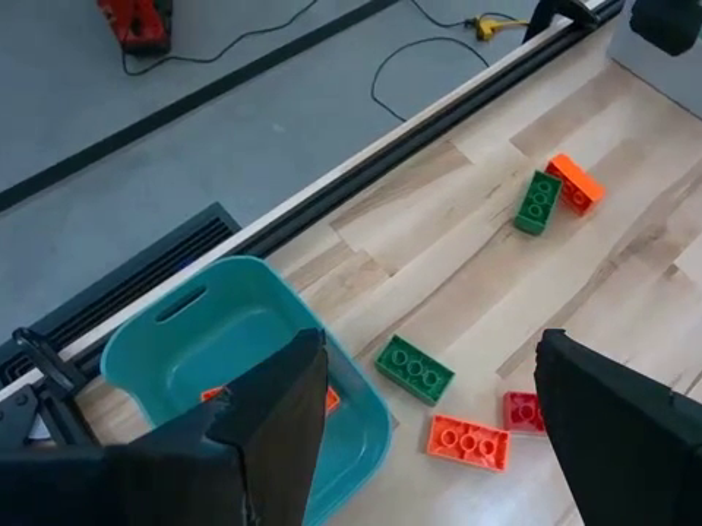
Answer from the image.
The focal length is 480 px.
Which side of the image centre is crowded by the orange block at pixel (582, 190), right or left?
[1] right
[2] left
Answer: 1
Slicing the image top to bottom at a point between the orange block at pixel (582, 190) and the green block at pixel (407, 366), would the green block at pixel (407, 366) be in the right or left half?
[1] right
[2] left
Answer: 2
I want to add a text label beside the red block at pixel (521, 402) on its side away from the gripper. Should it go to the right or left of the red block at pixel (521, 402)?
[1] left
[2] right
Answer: 2
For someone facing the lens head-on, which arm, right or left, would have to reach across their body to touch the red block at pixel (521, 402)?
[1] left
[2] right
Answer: 2
